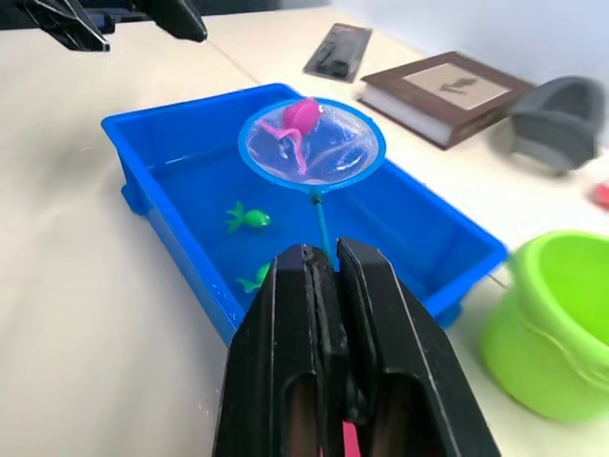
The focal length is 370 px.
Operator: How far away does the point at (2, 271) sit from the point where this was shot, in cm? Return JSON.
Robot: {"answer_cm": 27.6}
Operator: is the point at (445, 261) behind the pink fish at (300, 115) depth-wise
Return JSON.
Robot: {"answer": true}
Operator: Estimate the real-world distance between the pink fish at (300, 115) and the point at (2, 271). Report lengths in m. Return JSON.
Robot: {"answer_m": 0.257}
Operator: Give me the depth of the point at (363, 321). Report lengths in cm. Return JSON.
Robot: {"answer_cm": 6.3}
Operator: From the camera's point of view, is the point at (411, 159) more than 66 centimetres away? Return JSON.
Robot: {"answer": false}
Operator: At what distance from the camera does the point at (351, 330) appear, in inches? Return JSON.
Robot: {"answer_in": 2.6}
